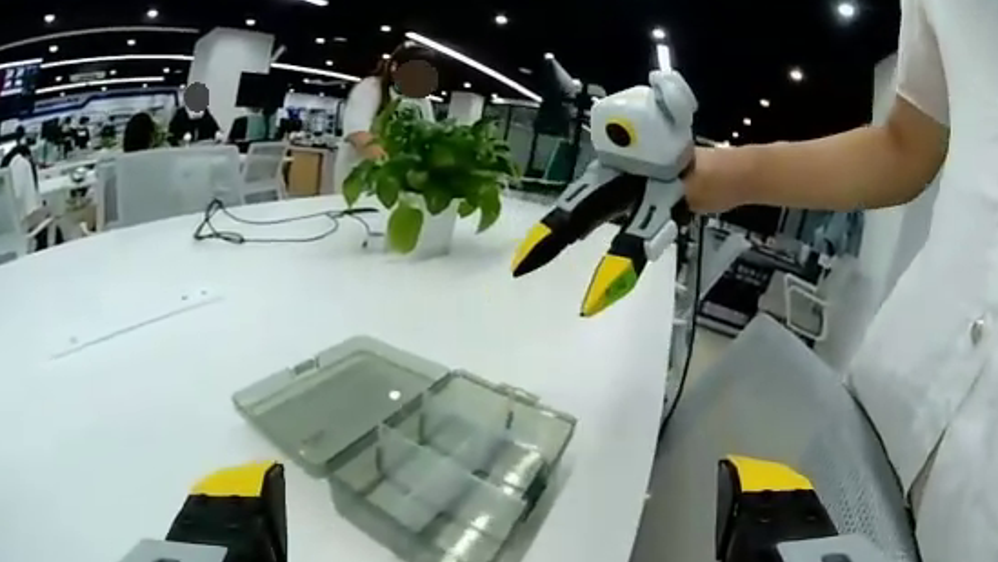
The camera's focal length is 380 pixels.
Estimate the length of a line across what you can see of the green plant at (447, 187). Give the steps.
True span: about 24.8 cm
Opposite edges: (386, 155), (498, 213)
Apparent span = sqrt((498 - 386)^2 + (213 - 155)^2) = 126 px
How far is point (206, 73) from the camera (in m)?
3.346
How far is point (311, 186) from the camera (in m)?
4.316
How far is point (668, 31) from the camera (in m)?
3.290
